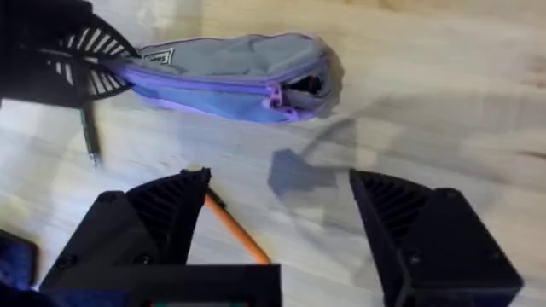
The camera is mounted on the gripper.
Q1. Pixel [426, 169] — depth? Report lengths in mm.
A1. Approximately 304 millimetres.

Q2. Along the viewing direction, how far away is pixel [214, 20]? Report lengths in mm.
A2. 344 millimetres.

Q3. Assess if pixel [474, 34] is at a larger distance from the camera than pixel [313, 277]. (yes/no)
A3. no

